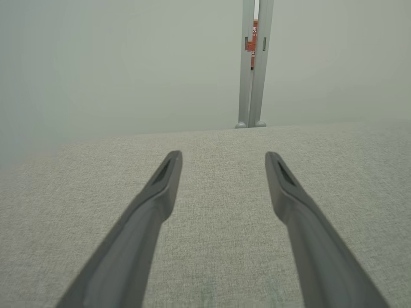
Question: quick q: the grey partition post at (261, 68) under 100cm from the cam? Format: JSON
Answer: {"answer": true}

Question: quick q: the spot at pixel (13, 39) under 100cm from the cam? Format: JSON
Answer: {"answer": true}

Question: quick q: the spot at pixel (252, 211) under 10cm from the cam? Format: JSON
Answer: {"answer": false}

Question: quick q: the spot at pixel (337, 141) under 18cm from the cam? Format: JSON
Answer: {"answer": false}

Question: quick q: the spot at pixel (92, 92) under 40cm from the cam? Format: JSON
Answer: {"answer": false}

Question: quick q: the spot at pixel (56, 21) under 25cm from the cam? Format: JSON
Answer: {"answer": false}

